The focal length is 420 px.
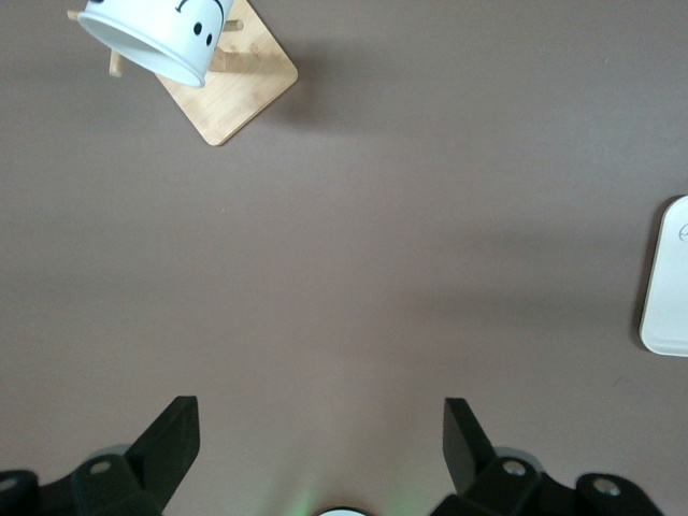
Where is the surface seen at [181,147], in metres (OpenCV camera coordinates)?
(-0.240, -0.166, 0.598)

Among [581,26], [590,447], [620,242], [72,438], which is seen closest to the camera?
[581,26]

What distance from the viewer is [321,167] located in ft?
1.911

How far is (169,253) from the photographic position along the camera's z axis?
0.630m

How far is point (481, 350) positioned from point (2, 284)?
2.505ft

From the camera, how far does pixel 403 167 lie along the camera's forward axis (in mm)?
571

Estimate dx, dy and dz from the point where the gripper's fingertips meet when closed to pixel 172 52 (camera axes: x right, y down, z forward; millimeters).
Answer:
(-116, -214, 134)

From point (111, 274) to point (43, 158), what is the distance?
199 mm

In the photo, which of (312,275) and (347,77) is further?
(312,275)

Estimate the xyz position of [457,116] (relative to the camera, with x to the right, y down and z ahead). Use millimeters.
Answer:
(146, -194, 551)

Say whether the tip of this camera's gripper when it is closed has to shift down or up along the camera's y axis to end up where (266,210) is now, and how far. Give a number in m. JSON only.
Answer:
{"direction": "up", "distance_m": 0.138}

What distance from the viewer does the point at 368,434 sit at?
0.654m

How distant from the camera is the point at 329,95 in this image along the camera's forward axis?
1.848ft

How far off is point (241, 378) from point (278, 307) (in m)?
0.136

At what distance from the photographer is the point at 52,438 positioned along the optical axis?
718 millimetres

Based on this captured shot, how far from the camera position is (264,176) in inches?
23.36

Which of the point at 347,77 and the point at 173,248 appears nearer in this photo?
the point at 347,77

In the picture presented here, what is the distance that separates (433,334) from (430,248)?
12.8 centimetres

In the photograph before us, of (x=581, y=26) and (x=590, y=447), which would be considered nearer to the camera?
(x=581, y=26)

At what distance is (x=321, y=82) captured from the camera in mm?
561

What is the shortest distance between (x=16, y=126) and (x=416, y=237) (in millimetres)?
615

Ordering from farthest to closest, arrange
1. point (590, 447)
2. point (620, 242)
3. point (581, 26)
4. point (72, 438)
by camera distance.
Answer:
point (72, 438), point (590, 447), point (620, 242), point (581, 26)

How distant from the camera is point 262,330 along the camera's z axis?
0.638 m

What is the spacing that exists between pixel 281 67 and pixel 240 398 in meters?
0.499

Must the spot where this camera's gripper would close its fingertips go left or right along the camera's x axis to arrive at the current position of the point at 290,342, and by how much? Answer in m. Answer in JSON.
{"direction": "left", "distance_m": 0.076}

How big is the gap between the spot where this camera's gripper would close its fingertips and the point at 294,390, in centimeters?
51.3

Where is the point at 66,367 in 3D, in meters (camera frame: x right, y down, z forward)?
(-0.469, 0.174, 0.688)
